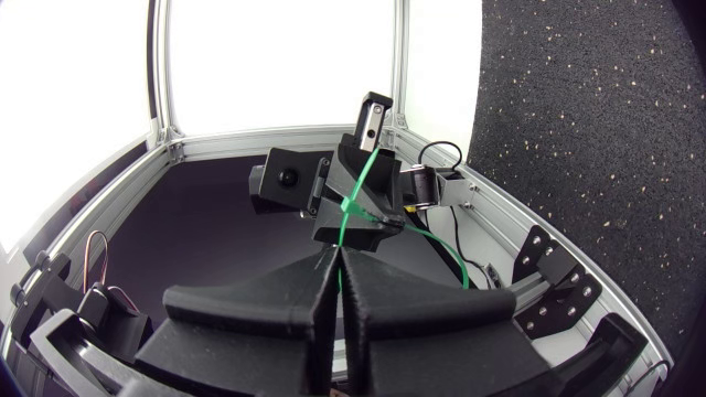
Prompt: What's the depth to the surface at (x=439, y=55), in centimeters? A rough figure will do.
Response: The camera is 54 cm from the surface at (x=439, y=55).

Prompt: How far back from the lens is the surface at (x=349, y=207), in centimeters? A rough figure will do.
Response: The surface at (x=349, y=207) sits about 11 cm away.

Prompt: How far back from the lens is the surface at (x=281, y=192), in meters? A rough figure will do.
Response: 0.21 m from the camera.

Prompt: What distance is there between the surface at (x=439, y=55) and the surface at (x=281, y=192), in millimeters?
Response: My estimate is 558 mm.

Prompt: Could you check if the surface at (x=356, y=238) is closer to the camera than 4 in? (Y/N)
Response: N

